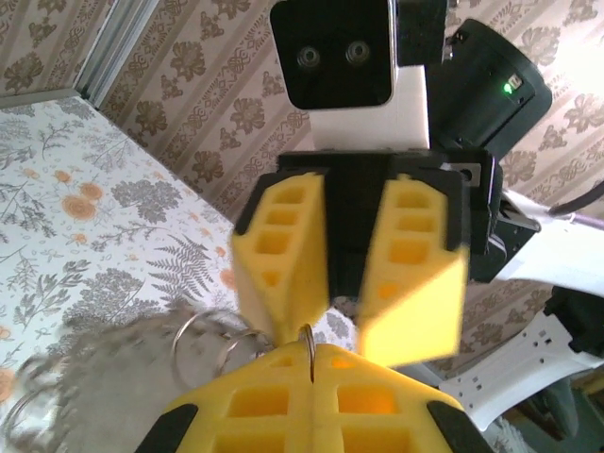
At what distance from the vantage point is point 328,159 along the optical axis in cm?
15.4

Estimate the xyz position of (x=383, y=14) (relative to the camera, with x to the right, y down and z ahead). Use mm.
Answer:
(26, -71, 122)

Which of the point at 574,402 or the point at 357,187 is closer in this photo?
the point at 357,187

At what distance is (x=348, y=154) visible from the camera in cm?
15.1

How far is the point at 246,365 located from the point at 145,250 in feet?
1.577

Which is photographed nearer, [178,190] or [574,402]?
[178,190]

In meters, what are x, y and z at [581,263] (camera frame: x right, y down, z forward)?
(0.229, 0.030, 0.301)

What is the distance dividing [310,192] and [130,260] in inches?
16.64

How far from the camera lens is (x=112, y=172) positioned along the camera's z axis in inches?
22.42

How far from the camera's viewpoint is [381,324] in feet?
0.292

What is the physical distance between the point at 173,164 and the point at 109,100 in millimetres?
169

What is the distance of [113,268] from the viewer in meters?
0.456

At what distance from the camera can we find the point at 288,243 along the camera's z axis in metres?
0.116

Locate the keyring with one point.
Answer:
[309,340]

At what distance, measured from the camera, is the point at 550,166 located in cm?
65.4

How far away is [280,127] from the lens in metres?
0.688

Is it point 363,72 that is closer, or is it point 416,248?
point 416,248

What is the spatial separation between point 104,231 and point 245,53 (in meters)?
0.383
